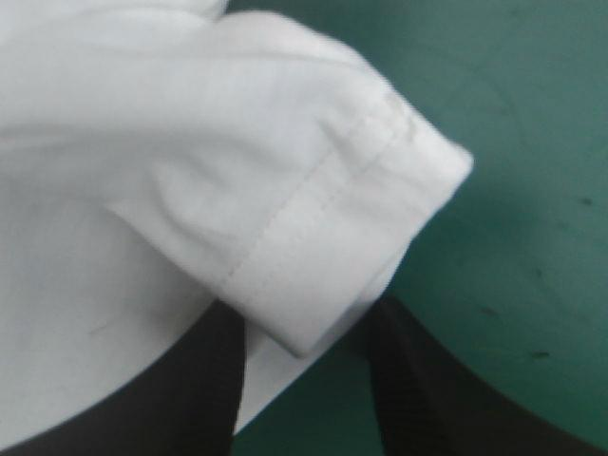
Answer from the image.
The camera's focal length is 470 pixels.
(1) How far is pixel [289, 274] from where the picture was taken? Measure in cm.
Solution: ~9.0 cm
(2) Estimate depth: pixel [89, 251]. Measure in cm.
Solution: ~10.6 cm
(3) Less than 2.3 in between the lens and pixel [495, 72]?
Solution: no
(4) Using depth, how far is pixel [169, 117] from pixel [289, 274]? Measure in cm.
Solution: ~3.6 cm
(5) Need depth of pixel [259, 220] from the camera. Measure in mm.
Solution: ~87 mm
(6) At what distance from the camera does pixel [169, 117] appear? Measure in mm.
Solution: ~83 mm
